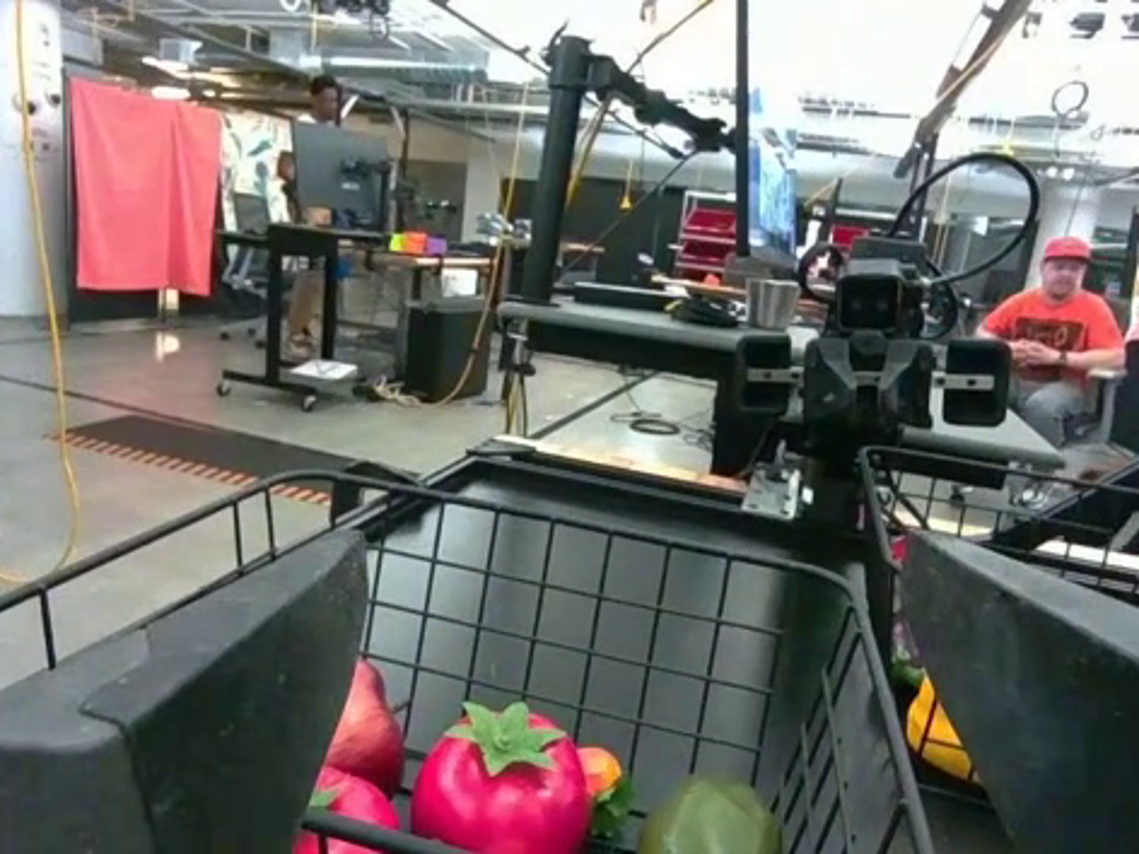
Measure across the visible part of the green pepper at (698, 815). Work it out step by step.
Real span ≈ 4.8 cm
Edges: (650, 815), (773, 815)
Apparent span = 773 − 650 = 123 px
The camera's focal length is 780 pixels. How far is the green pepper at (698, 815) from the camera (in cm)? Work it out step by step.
Distance from the camera = focal length × real span ÷ apparent span = 780 × 4.8 ÷ 123 = 30.4 cm
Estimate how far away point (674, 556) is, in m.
0.67
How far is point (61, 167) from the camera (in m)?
5.28
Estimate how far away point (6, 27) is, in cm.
490.5
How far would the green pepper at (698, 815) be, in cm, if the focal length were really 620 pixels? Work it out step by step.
Distance from the camera = focal length × real span ÷ apparent span = 620 × 4.8 ÷ 123 = 24.2 cm
